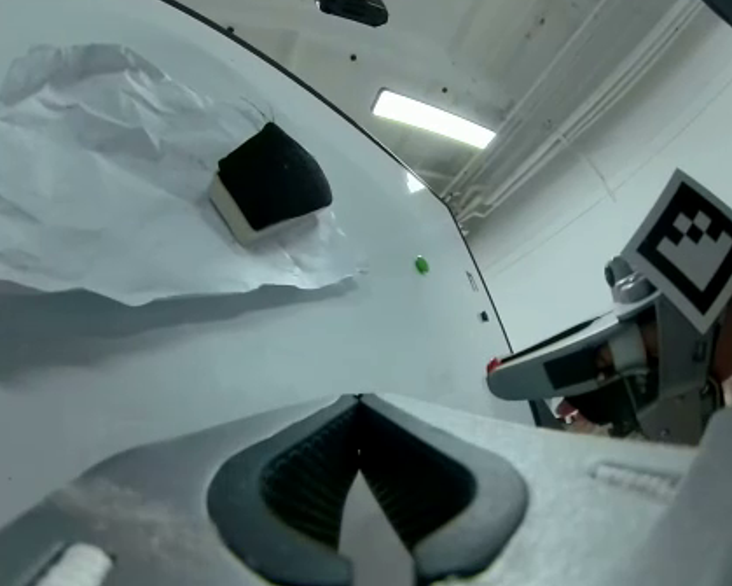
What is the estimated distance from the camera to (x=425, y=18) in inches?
62.09

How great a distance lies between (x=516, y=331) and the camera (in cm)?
318.1

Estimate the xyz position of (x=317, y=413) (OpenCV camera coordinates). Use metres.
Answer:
(-0.017, 0.043, 0.089)

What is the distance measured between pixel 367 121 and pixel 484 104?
1.465m

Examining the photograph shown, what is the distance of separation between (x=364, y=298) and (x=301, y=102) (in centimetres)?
34.2

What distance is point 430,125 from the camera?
176.9cm

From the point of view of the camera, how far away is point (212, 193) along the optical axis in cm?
15.9

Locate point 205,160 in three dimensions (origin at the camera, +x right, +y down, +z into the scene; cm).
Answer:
(-12.6, -10.2, 16.7)

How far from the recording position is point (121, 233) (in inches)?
4.03

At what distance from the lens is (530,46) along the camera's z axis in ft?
6.256

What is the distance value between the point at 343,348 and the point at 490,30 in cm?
326.7

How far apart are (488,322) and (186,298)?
0.654m

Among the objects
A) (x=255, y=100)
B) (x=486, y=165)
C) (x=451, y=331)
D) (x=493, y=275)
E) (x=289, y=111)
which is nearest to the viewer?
(x=255, y=100)

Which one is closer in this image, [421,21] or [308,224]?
[308,224]

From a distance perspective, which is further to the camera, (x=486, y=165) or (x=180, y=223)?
(x=486, y=165)

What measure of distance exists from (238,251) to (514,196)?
379.0 cm

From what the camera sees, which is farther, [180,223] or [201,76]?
[201,76]

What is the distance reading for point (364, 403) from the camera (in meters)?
0.100

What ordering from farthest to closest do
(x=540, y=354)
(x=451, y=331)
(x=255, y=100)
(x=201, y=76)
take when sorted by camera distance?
(x=451, y=331) > (x=255, y=100) > (x=201, y=76) > (x=540, y=354)

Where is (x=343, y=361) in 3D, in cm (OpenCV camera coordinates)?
(-1.8, 5.5, 21.0)

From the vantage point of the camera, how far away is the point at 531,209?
292.5 cm

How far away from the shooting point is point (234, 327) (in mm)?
148

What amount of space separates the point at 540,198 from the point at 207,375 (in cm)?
370.3
